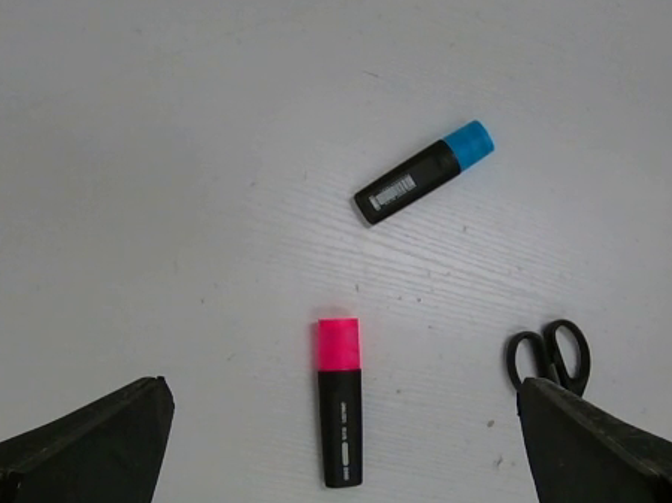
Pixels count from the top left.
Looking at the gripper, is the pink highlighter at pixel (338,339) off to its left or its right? Left.
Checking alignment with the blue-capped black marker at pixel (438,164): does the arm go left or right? Right.
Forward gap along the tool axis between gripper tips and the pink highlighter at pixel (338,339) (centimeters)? 13.8 cm.
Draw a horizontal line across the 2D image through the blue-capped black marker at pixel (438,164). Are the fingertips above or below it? Below.
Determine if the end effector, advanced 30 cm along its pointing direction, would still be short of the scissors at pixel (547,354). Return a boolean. False
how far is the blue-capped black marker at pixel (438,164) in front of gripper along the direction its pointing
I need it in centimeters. 24.5 cm.
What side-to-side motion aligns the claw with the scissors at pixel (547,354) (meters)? 0.133 m right.
